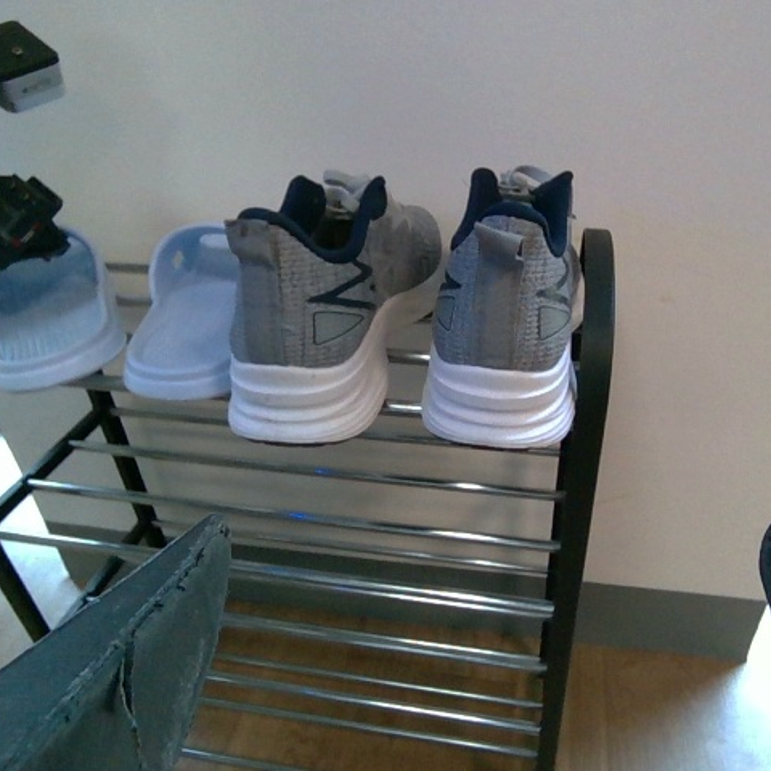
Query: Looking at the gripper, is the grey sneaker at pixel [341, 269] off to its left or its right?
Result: left
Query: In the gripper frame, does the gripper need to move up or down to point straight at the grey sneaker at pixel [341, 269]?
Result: down
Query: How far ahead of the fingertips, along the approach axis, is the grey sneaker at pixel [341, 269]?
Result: 23.5cm
